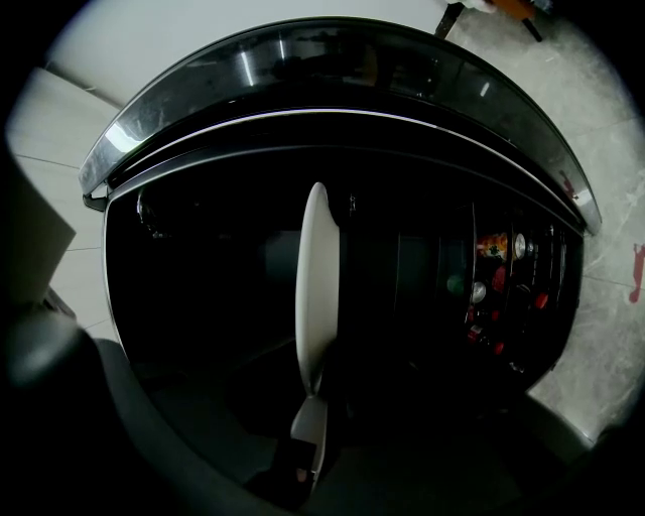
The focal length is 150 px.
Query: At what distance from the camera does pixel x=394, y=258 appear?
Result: 0.389 m.
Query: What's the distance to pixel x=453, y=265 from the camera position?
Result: 0.391 m.
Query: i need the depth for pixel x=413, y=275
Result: 0.399 m.
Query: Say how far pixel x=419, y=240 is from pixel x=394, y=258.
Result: 0.094 m.
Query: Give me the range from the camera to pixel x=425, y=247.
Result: 0.391 m.
